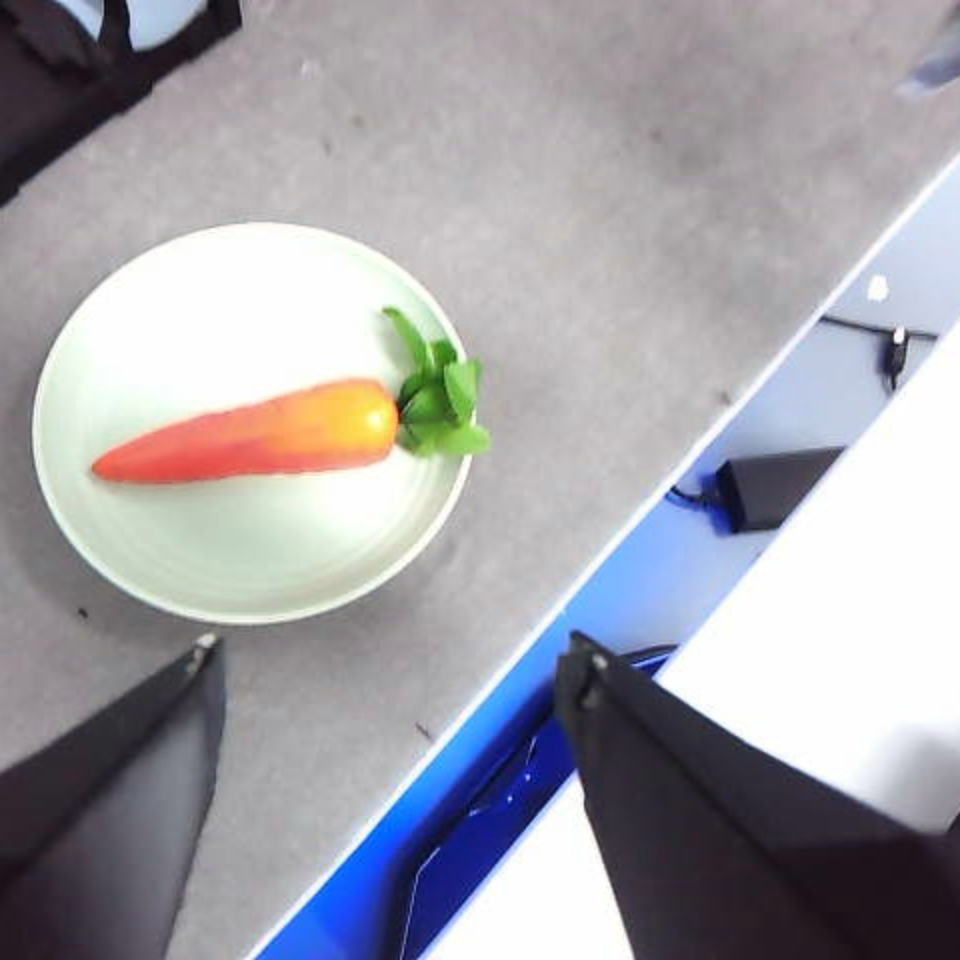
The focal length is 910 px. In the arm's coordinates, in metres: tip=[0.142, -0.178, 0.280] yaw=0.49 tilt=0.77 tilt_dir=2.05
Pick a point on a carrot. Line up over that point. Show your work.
Carrot: at (251, 433)
Where the gripper would land: (394, 823)
Error right in the picture ≈ -0.064 m
Error up in the picture ≈ 0.161 m
Picture right, in the arm's axes = (cos(yaw), sin(yaw)) = (cos(0.49), sin(0.49)) = (0.882, 0.471)
Picture up, in the arm's axes = (-sin(yaw), cos(yaw)) = (-0.471, 0.882)
Move = error right × picture right + error up × picture up = -0.064 × (0.882, 0.471) + 0.161 × (-0.471, 0.882) = (-0.132, 0.112) m
Target = tip + move = (0.142, -0.178) + (-0.132, 0.112) = (0.010, -0.066) m
Distance to move = √((-0.132)² + 0.112²) = 0.173 m
Lined up already (within 0.02 m)? 0.173 ≥ 0.02, so no
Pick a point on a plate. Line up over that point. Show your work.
Plate: at (223, 543)
Where the gripper would land: (394, 823)
Error right in the picture ≈ -0.079 m
Error up in the picture ≈ 0.120 m
Picture right, in the arm's axes = (cos(yaw), sin(yaw)) = (cos(0.49), sin(0.49)) = (0.882, 0.471)
Picture up, in the arm's axes = (-sin(yaw), cos(yaw)) = (-0.471, 0.882)
Move = error right × picture right + error up × picture up = -0.079 × (0.882, 0.471) + 0.120 × (-0.471, 0.882) = (-0.126, 0.069) m
Target = tip + move = (0.142, -0.178) + (-0.126, 0.069) = (0.016, -0.109) m
Distance to move = √((-0.126)² + 0.069²) = 0.144 m
Lined up already (within 0.02 m)? 0.144 ≥ 0.02, so no
